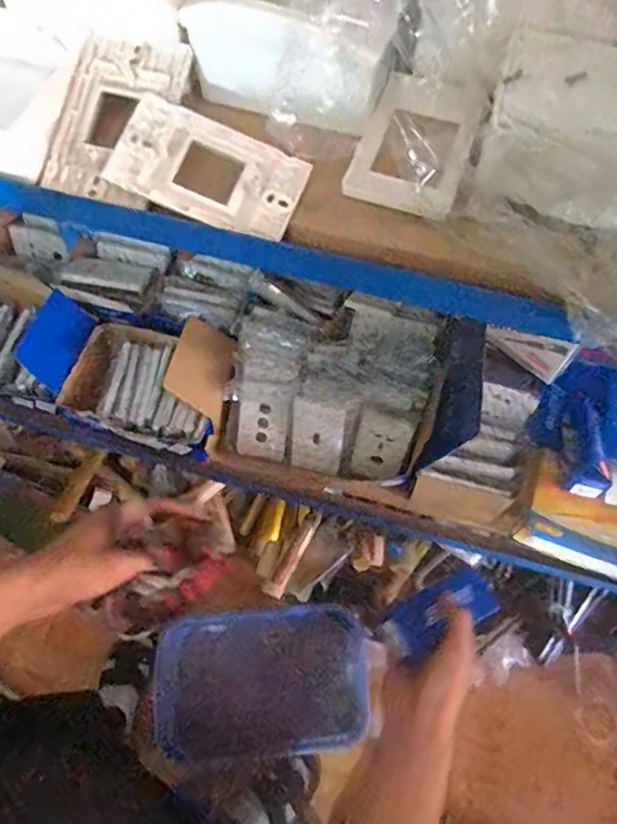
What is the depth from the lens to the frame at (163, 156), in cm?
36.2
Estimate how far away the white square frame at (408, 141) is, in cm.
37.8
